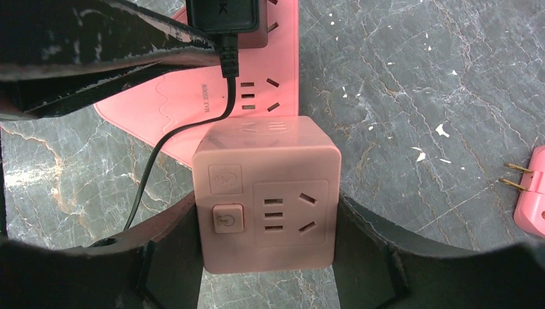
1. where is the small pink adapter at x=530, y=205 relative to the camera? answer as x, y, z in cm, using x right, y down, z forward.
(17.2, 3.3, 18.3)
